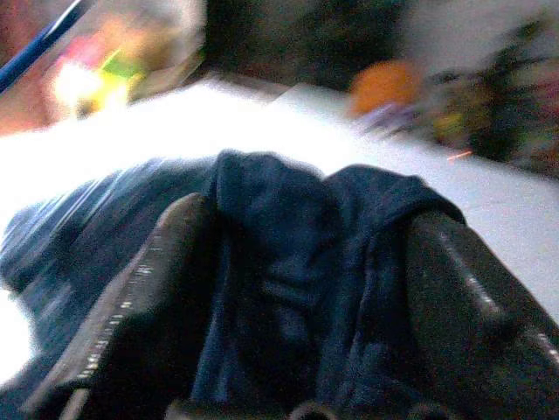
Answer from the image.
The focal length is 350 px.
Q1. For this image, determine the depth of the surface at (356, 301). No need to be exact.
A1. 0.09 m

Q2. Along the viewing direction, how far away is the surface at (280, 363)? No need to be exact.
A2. 0.09 m

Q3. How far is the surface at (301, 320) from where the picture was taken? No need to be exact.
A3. 0.09 m

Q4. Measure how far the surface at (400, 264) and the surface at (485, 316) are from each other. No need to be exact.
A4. 0.03 m

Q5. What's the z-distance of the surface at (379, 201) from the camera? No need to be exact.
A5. 0.10 m

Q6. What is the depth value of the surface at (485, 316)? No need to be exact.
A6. 0.06 m

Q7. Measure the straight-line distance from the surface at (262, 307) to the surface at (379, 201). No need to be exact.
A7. 0.04 m

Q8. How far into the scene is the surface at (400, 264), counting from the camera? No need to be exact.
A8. 0.09 m

